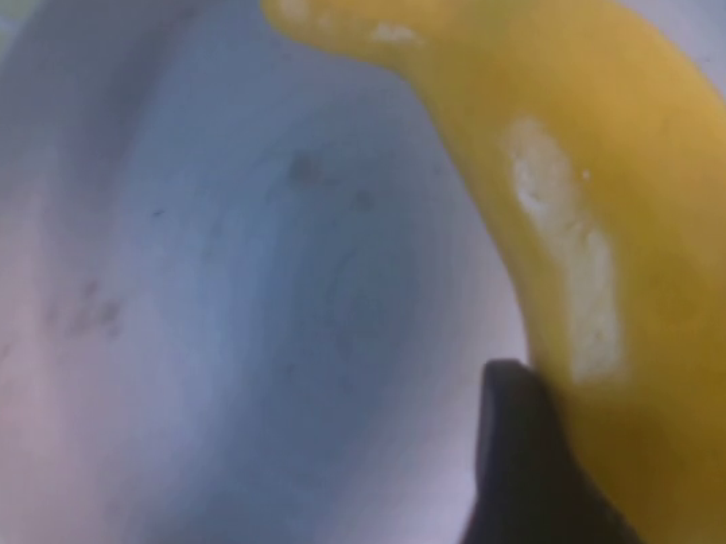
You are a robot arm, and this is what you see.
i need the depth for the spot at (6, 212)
approx. 6.8 inches
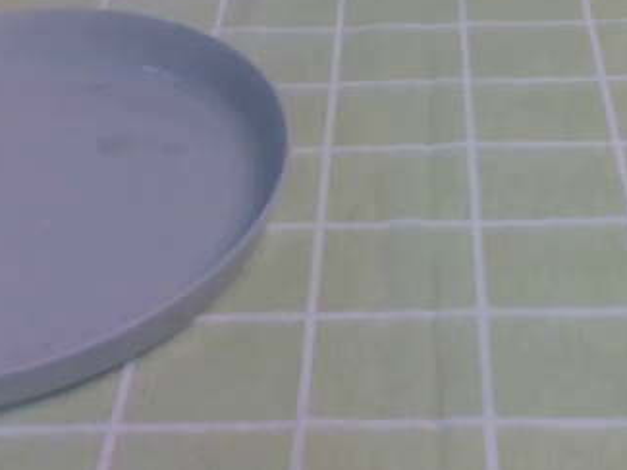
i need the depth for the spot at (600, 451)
approx. 11.5 inches
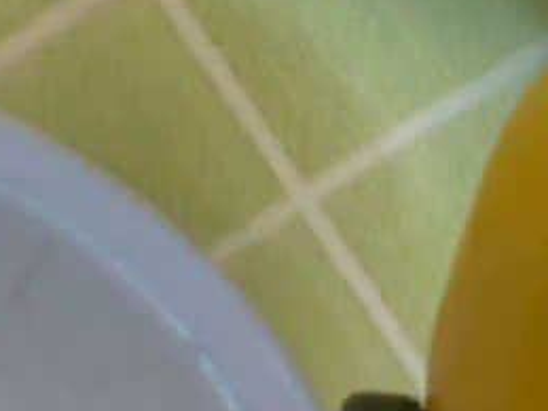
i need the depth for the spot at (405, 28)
approx. 6.7 inches
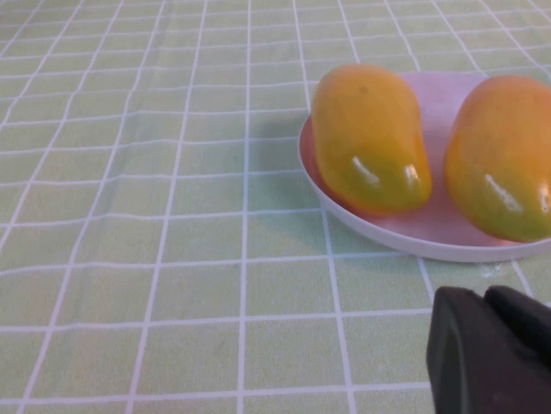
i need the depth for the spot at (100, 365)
approx. 9.7 inches
